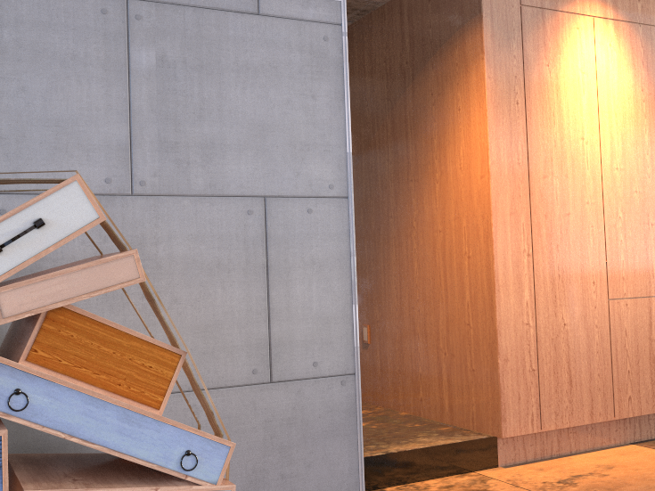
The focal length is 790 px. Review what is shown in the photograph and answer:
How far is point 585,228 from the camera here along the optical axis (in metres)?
4.38

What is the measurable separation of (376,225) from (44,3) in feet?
9.37

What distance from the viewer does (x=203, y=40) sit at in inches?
113

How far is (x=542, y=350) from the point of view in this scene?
420cm

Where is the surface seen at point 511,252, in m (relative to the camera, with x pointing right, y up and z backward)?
(0.96, -0.04, -4.13)

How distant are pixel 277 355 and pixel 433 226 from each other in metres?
1.84

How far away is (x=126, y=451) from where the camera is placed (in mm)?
1962

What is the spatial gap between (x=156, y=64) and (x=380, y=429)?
246 centimetres

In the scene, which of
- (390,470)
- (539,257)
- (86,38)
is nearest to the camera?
(86,38)

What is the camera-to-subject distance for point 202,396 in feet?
7.20

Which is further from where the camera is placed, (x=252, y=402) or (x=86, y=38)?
(x=252, y=402)

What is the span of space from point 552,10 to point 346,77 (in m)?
1.79

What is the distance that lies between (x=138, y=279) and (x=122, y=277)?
0.13 ft

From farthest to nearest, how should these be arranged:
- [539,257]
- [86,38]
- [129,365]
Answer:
1. [539,257]
2. [86,38]
3. [129,365]

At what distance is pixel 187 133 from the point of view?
9.31 ft

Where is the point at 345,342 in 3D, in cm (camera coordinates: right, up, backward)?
(7, -38, -309)

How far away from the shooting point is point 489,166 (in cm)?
409

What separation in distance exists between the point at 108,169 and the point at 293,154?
2.33ft

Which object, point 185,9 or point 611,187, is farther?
point 611,187

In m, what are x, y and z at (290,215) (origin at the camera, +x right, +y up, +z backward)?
(-0.14, 0.12, -3.01)

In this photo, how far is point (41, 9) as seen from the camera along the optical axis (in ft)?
8.60

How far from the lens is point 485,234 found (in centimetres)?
413

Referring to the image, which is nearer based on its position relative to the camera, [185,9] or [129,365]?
[129,365]
